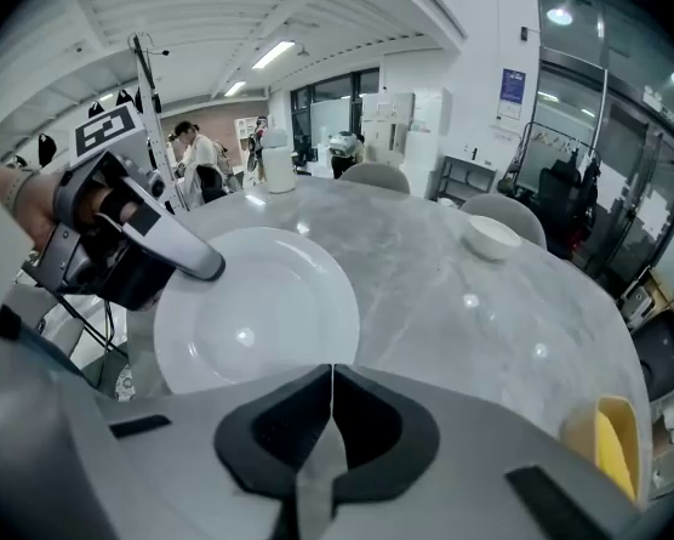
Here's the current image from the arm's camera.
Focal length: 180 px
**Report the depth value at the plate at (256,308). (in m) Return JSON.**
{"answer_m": 0.12}

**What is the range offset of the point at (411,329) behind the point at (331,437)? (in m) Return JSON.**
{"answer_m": 0.07}

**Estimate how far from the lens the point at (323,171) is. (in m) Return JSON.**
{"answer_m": 4.33}

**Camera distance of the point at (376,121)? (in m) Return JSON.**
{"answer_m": 2.49}

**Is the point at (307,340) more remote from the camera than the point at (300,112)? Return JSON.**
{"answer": false}

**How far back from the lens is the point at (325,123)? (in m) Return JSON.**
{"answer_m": 3.82}

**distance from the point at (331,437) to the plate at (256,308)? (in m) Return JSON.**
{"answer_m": 0.11}

